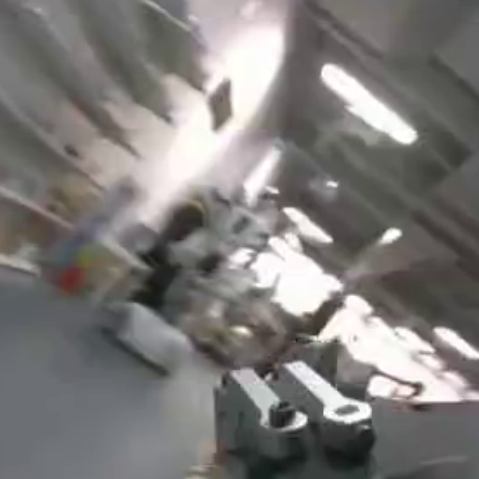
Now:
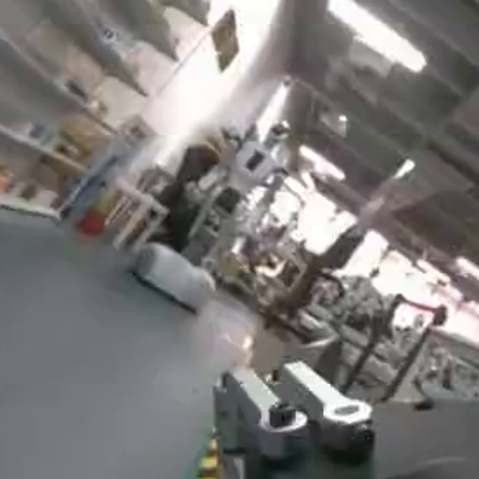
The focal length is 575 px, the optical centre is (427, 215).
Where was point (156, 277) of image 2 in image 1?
[130, 337]
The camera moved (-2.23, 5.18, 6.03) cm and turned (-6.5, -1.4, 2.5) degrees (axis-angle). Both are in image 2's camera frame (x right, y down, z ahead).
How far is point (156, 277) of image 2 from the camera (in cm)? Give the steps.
Match in image 1: (130, 337)
Lens distortion: small
Without the rotation = (130, 337) rotated by (6.5, 1.4, -2.5) degrees = (157, 281)
Parallax in y = 281 - 277 = 4 px, too small to triangulate
Estimated depth ≈ 459.3 cm
